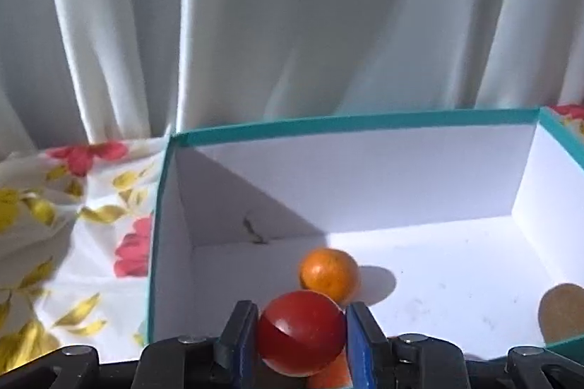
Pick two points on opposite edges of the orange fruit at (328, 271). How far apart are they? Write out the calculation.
Physical span ≈ 4.1 cm
Opposite edges: (303, 260), (359, 286)
Span in the image = sqrt((359 - 303)^2 + (286 - 260)^2) = 62 px
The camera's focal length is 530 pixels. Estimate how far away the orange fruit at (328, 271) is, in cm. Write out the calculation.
Depth = focal length * physical span / span in the image = 530 * 4.1 / 62 = 35.0 cm
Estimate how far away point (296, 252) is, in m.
0.408
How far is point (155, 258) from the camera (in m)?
0.259
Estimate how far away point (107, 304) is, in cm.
36.3
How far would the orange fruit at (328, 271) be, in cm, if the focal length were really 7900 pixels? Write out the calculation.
Depth = focal length * physical span / span in the image = 7900 * 4.1 / 62 = 522.4 cm
